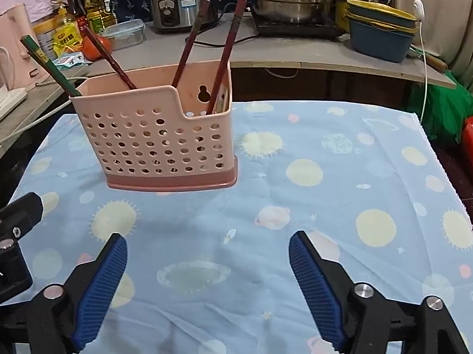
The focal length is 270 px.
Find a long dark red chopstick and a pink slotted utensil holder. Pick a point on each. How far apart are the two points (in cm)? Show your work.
Long dark red chopstick: pixel (241, 4), depth: about 25.2 cm
Pink slotted utensil holder: pixel (154, 137), depth: about 29.7 cm
Offset across the image: about 17.3 cm
Depth offset = 29.7 - 25.2 = 4.5 cm
Total distance = sqrt(offset across the image^2 + depth offset^2) = sqrt(17.3^2 + 4.5^2) = 17.9 cm
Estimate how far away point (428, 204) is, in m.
0.266
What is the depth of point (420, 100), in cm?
64.1
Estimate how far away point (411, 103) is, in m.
0.673
